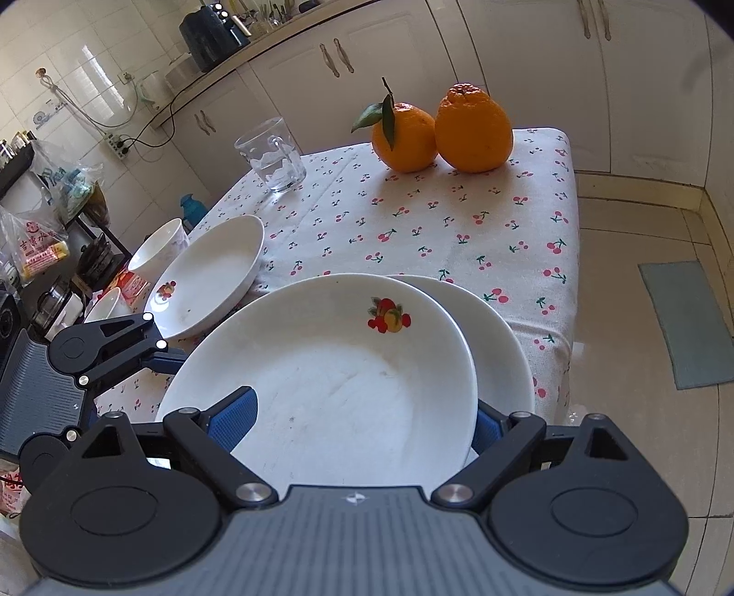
Compute the depth of the spot at pixel (220, 171) in camera coordinates. Use mm. A rough figure will do. Tell me briefly.
Roughly 1681 mm from the viewpoint.
Please verify whether the lens is less than 860 mm from the spot at pixel (180, 259). (Y/N)
Y.
how far apart the spot at pixel (382, 52) and the spot at pixel (270, 414)
Use mm. A rough figure will do. Answer in a sentence.
I get 1121 mm.
Kindly provide the distance between the spot at pixel (634, 439) and the spot at pixel (301, 336). Use mm. A rough figure will do. Tell me briefly.
Around 726 mm, point to point.
the depth at the spot at pixel (592, 310)? Use mm. A rough figure will do. Tell me briefly.
About 713 mm from the camera.
Let me know the depth of the spot at pixel (301, 336). Use mm. A rough figure will do. Answer in a sentence.
The camera is 188 mm from the spot at pixel (301, 336).
I need the depth offset of the spot at pixel (382, 52) relative to the spot at pixel (634, 439), please. Use mm. A rough figure will do. Tell me briefly.
Close to 353 mm.
